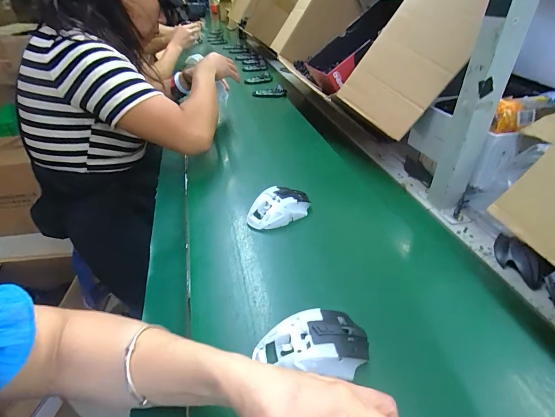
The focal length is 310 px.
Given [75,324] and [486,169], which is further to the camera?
[486,169]

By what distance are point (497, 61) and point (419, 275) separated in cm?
29.9

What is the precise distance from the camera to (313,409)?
0.678ft

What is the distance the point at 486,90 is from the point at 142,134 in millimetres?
580

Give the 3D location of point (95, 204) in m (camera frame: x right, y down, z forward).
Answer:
(-0.435, -0.011, 0.752)

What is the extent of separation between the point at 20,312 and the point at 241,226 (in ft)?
0.985

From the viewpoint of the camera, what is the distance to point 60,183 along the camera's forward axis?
0.733 m

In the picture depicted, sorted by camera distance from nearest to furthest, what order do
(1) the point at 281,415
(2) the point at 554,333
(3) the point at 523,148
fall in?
(1) the point at 281,415
(2) the point at 554,333
(3) the point at 523,148

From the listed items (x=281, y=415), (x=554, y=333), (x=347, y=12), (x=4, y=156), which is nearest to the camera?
(x=281, y=415)

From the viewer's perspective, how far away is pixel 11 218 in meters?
1.539

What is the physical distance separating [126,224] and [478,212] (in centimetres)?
73.9

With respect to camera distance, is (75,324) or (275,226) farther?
(275,226)

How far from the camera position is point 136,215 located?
0.745 metres

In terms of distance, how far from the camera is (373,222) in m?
0.543

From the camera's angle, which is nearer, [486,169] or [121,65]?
[486,169]

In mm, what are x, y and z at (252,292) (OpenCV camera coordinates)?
(-32, 107, 405)

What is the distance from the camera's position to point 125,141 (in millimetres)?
730

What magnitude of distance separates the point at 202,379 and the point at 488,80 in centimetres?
47.9

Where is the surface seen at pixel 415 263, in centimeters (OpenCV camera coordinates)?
(20.6, 8.2, 46.8)

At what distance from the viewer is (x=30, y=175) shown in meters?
1.530

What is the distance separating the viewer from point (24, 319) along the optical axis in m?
0.250

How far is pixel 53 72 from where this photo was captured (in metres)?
0.586

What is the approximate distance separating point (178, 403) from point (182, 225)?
0.295 metres
